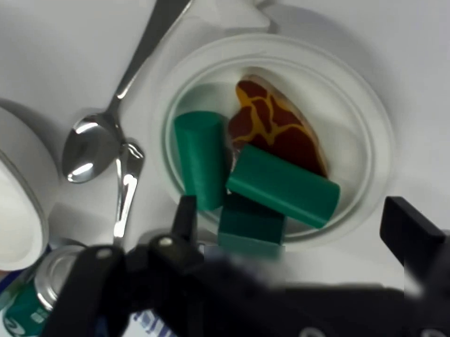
Prompt: Work out whether the cream bowl at pixel (26,140) or the round white plate at pixel (380,140) is the more distant one. Return JSON.
Response: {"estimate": "cream bowl"}

Prompt: Work out whether the spoon at pixel (92,145) or the green cylinder at pixel (202,159) is the more distant one. Return JSON.
Response: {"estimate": "spoon"}

Prompt: For this image, determine the depth of the darker green block at pixel (251,219). Give it in m. Return JSON.
Response: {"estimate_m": 0.223}

